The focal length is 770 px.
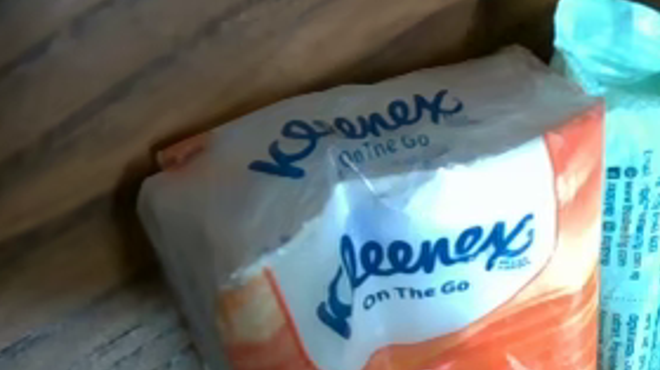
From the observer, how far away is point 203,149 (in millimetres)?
90

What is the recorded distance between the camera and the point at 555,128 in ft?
0.27

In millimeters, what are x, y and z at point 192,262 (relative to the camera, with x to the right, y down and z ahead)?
(-13, 8, 81)

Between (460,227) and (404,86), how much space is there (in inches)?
0.86

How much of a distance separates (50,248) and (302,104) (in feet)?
0.11

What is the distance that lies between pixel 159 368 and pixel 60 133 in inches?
1.41

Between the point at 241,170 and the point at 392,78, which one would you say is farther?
the point at 392,78

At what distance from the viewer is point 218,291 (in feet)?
0.25

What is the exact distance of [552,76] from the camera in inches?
3.63

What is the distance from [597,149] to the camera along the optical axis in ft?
0.28

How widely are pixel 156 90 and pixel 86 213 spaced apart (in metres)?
0.02

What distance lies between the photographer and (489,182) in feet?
0.26

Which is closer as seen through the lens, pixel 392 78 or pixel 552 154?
pixel 552 154

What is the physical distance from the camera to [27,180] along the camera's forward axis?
8.8 cm

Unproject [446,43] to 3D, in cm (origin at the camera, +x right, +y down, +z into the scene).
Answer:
(1.6, -2.0, 10.6)

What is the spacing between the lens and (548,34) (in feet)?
0.38

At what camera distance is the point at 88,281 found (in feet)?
0.32

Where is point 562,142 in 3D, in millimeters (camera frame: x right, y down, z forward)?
(26, -5, 83)
